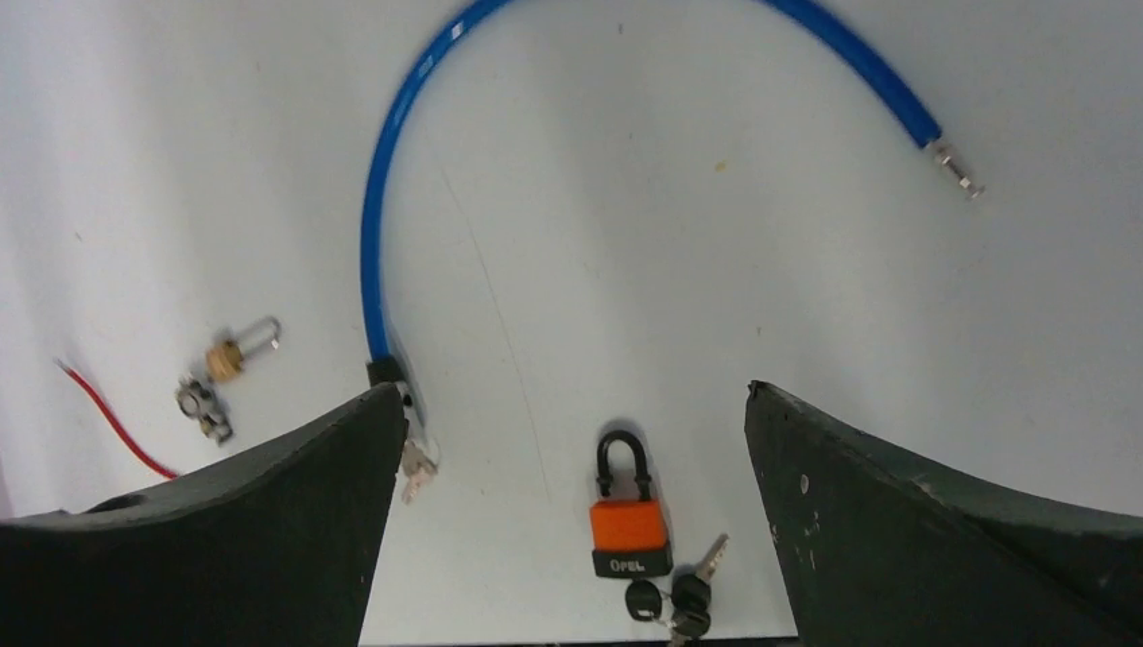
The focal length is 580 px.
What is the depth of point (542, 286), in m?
0.362
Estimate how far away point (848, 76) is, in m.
0.286
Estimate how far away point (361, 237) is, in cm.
40.1
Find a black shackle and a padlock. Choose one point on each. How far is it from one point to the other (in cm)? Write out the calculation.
Black shackle: at (624, 437), depth ≈ 34.6 cm
Padlock: at (628, 526), depth ≈ 33.6 cm
Gap in the image plane ≈ 5.0 cm
Depth gap = 34.6 - 33.6 = 1.0 cm
Straight-line distance = √(gap in the image plane² + depth gap²) = √(5.0² + 1.0²) = 5.1 cm
